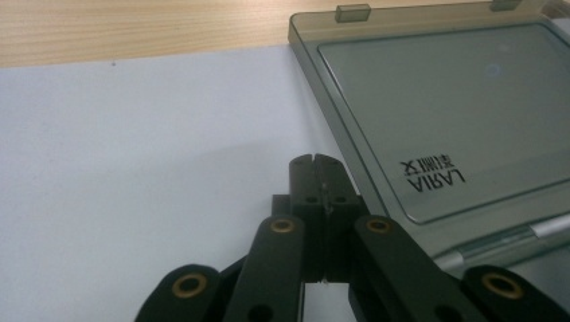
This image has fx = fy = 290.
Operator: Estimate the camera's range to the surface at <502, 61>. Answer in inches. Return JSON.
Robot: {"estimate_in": 7.2}
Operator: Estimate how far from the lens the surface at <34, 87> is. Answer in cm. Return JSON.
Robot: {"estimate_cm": 12.7}
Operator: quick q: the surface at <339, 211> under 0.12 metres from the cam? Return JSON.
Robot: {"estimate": true}
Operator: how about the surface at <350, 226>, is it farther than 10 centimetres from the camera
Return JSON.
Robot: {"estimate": false}
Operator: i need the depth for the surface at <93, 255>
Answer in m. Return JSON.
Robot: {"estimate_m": 0.106}
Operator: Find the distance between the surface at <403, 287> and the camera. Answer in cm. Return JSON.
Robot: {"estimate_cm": 5.1}
